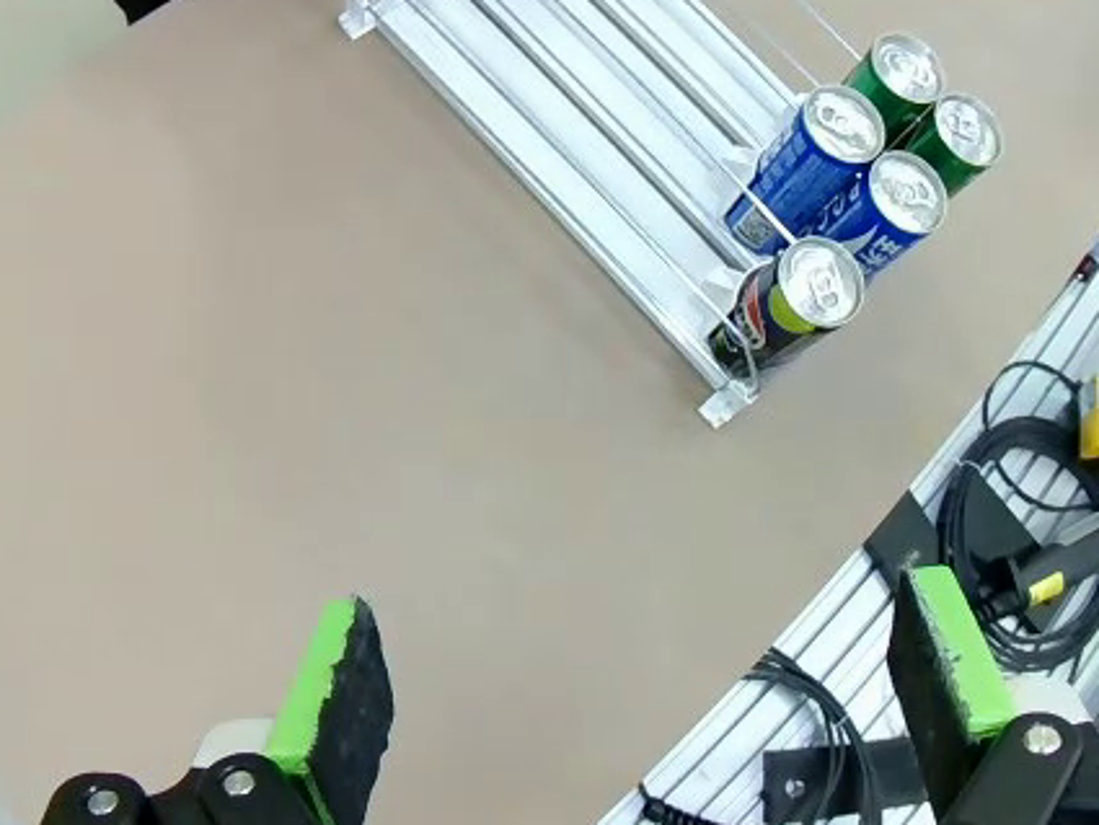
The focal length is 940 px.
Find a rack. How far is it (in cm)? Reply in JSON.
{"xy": [575, 53], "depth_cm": 64.4}
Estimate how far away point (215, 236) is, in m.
0.556
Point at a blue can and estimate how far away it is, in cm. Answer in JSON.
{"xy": [890, 208], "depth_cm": 49.4}
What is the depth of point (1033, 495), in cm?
79.3
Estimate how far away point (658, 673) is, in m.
0.534
